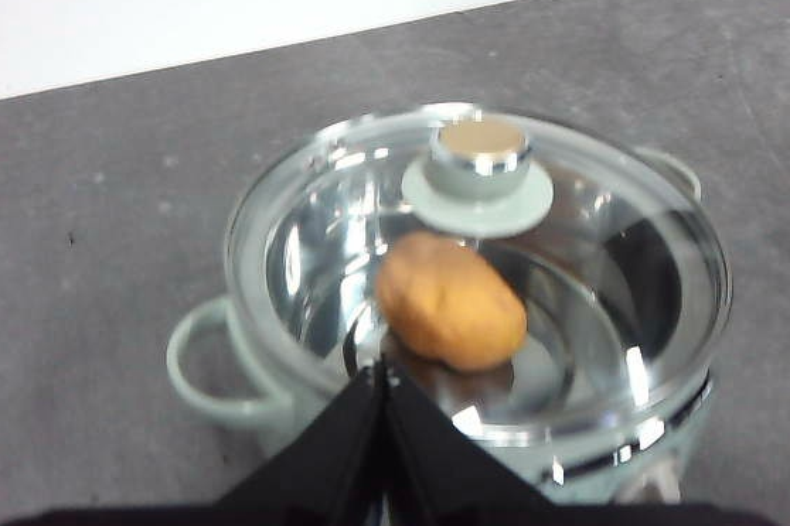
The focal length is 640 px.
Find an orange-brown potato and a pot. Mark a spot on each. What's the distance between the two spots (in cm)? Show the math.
Orange-brown potato: pixel (452, 299), depth ≈ 30.8 cm
Pot: pixel (584, 323), depth ≈ 39.5 cm
Difference in the image plane ≈ 9.2 cm
Depth difference = 39.5 − 30.8 = 8.7 cm
Straight-line distance = √(difference in the image plane² + depth difference²) = √(9.2² + 8.7²) = 12.7 cm
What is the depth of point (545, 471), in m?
0.243
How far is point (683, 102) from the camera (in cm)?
65.8
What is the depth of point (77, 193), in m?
0.610
